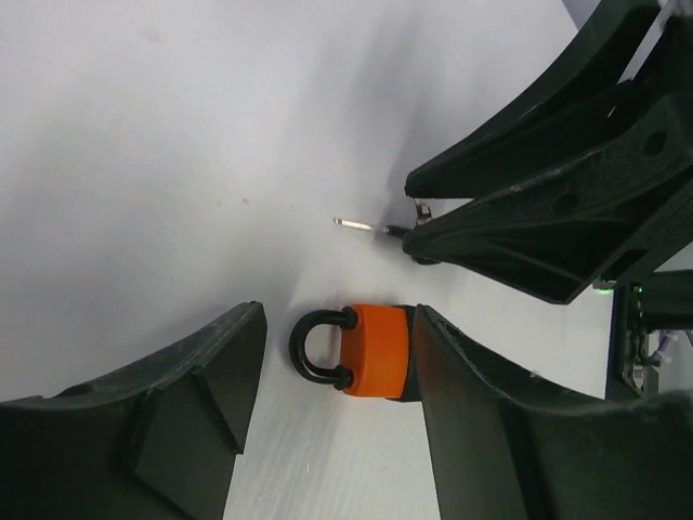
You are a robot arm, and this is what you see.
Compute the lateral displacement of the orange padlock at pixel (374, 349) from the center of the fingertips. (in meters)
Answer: 0.015 m right
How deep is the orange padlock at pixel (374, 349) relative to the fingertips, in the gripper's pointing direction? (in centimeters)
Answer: 0.8 cm
